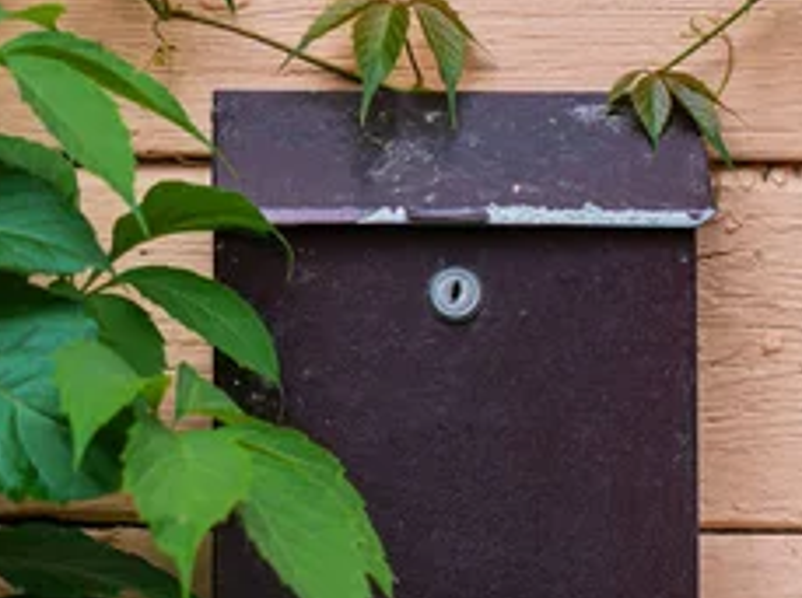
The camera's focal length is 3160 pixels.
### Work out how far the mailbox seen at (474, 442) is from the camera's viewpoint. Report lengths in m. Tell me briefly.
Approximately 1.44m.

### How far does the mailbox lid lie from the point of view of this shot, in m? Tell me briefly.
Approximately 1.45m.

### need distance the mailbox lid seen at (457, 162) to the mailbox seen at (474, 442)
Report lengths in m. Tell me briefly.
Around 0.13m, point to point.

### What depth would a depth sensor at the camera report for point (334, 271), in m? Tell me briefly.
Looks like 1.44m.

